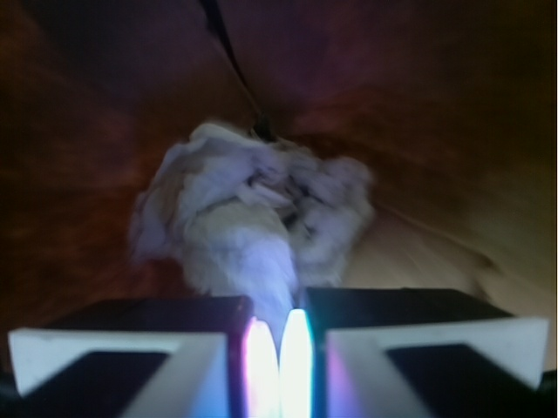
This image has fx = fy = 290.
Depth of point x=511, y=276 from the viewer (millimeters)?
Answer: 78 mm
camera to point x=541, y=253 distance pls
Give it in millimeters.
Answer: 74 mm
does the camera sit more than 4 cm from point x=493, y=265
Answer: Yes
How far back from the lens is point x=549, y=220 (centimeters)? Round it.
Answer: 7 cm
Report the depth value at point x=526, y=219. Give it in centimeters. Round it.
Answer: 8 cm
